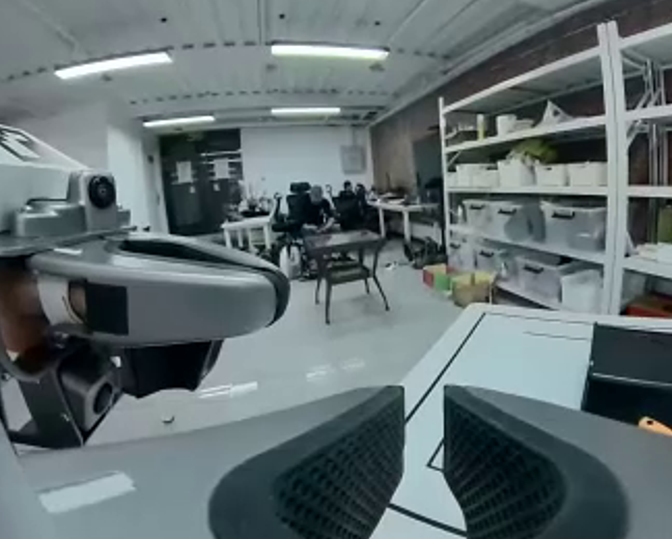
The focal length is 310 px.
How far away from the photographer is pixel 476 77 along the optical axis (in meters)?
3.124

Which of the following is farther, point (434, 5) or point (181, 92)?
point (181, 92)

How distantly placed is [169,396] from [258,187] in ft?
14.232

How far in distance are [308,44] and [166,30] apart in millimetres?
1552

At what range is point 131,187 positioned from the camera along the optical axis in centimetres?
508.0

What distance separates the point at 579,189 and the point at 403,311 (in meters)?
1.745

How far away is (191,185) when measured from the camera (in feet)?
18.928

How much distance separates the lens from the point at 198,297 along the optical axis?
125 mm

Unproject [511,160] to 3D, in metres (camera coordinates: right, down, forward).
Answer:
(1.366, -0.861, 2.119)

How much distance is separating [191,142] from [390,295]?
4.856 meters

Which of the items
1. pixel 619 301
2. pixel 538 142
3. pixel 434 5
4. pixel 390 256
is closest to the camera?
pixel 619 301

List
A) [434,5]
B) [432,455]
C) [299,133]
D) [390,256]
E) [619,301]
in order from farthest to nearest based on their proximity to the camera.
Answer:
[299,133] > [390,256] > [434,5] > [619,301] > [432,455]

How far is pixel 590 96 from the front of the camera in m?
1.726

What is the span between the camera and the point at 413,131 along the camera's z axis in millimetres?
4832

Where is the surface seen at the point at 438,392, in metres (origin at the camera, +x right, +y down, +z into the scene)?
(0.149, 0.194, 0.455)

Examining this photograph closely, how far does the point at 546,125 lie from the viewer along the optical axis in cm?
169.8

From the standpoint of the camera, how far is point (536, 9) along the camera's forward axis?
1.946m

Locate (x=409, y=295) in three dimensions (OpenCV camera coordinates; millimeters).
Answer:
(718, 268, 3066)

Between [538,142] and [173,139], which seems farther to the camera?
[173,139]

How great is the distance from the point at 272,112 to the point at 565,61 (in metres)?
4.898

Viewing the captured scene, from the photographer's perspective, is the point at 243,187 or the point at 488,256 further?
the point at 243,187

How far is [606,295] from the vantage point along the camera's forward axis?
56.96 inches

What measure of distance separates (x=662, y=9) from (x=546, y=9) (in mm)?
996
